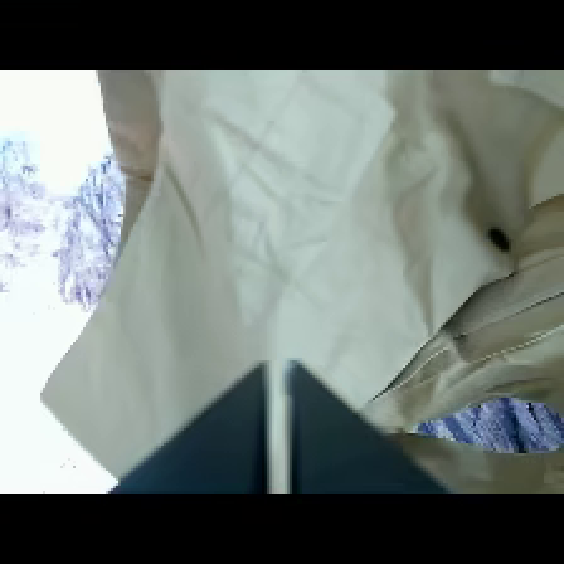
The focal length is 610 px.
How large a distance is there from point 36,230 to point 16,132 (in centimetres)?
12.0

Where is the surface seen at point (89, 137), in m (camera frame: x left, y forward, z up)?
(0.193, 0.671, 0.172)

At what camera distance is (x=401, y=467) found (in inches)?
4.82

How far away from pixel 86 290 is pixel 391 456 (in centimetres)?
48.9

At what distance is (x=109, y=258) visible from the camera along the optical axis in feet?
1.98

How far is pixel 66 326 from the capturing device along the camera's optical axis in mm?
546

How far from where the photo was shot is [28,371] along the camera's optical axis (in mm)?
507

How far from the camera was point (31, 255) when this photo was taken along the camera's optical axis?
0.57 metres

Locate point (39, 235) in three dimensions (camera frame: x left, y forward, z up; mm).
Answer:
(218, 587, 55)

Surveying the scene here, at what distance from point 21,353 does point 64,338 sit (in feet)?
0.13

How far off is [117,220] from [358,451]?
1.776 feet

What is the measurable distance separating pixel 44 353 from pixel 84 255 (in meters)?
0.12

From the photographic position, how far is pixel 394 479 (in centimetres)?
11.8

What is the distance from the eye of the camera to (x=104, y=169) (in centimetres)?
65.5

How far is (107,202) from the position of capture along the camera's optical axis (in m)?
0.64

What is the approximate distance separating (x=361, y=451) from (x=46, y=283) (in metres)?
0.49

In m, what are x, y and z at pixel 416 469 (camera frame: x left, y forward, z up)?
(-0.031, 0.123, -0.036)

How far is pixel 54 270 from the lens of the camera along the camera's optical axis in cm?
57.4
